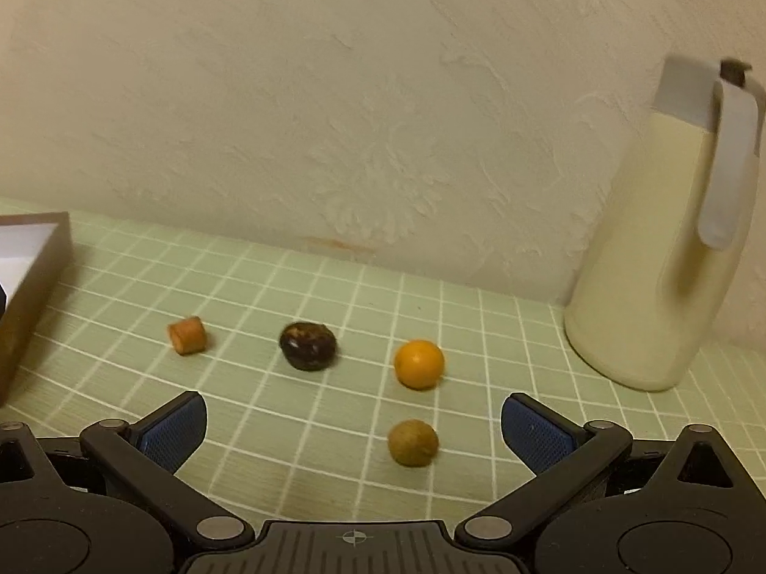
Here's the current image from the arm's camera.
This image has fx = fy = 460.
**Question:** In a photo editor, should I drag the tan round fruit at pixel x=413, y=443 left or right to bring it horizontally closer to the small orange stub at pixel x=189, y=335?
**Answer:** Left.

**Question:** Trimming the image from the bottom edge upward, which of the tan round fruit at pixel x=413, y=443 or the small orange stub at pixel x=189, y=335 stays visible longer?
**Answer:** The small orange stub.

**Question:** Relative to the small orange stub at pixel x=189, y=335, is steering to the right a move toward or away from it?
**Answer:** Away from.

